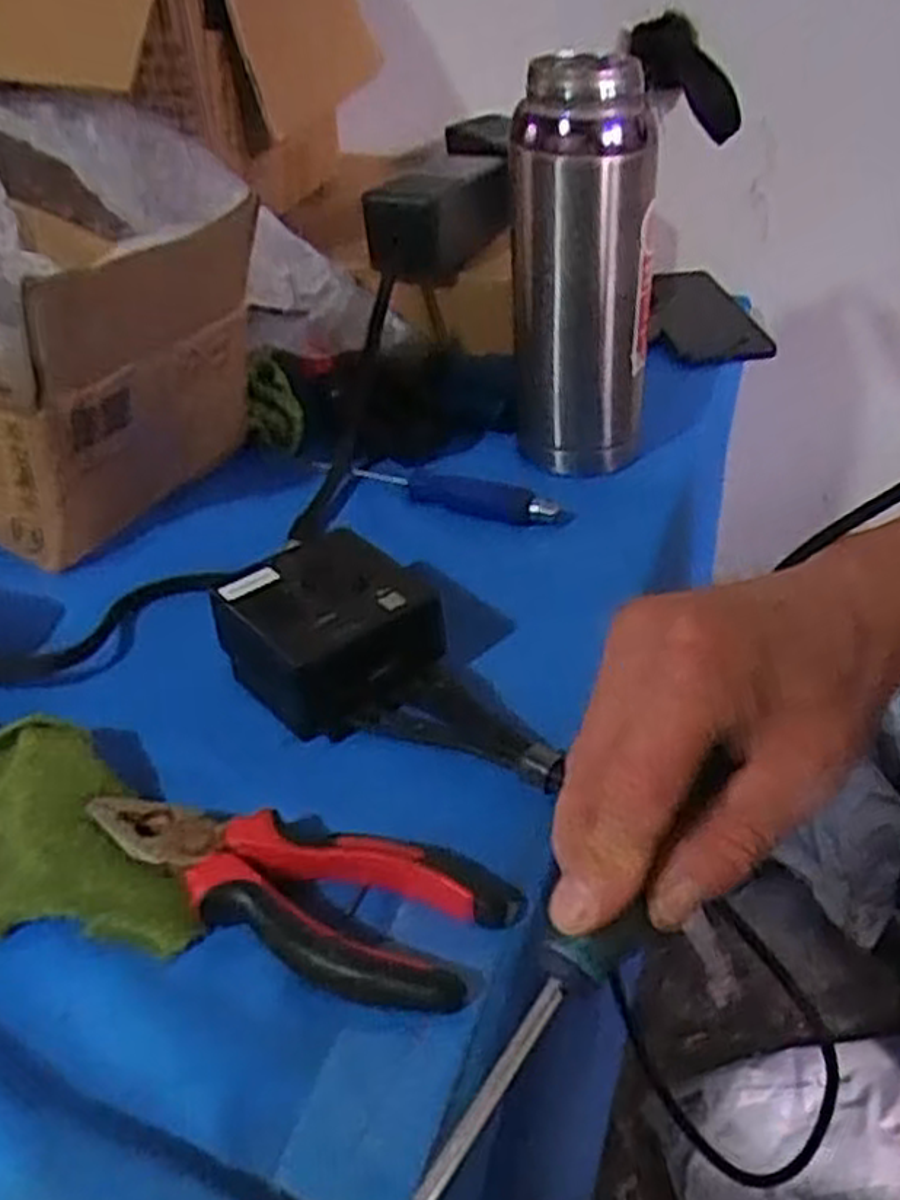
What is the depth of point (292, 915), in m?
0.349
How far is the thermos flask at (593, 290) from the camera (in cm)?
58.0
